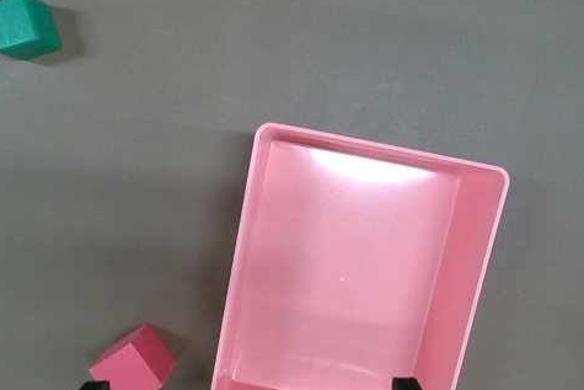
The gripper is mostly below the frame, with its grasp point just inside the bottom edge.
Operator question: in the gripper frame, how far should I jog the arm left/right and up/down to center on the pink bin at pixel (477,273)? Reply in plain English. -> You'd move 20.2 cm to the right and 3.2 cm down.
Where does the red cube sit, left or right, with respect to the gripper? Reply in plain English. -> It's left for the red cube.
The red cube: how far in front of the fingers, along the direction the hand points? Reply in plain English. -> About 33.5 cm along the axis.
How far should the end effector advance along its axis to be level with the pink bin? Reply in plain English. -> Approximately 29.1 cm.
